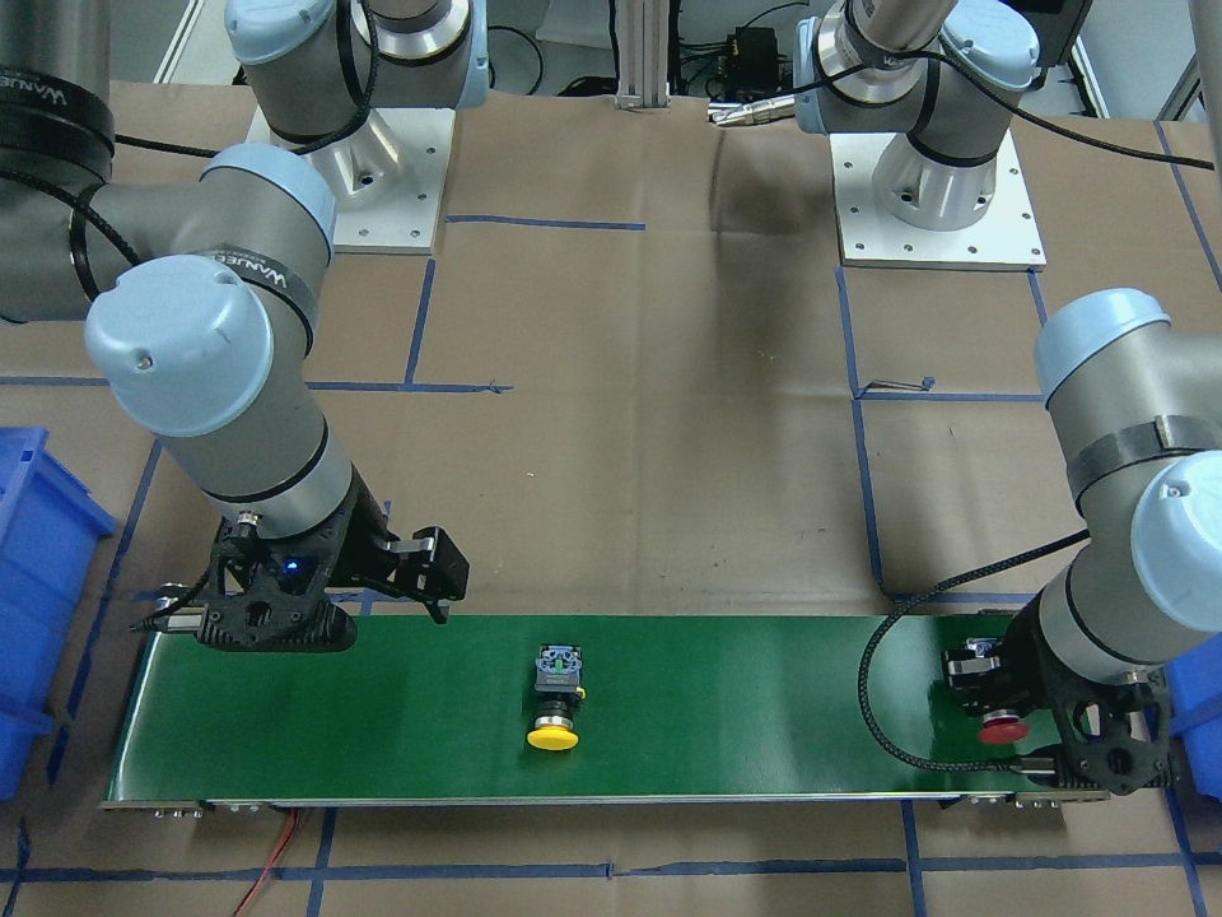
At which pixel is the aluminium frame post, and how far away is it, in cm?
(643, 27), 108.8 cm
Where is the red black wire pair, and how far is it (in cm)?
(293, 817), 73.4 cm
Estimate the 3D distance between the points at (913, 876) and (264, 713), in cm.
55.1
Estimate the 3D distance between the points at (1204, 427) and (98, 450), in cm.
98.4
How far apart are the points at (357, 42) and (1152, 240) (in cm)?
96.3
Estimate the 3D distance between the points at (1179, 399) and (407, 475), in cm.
71.3
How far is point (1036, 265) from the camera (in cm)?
108.7
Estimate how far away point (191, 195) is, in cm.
48.2
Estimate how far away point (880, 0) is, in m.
0.764
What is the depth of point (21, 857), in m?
0.719
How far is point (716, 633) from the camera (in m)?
0.768
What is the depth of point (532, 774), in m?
0.701
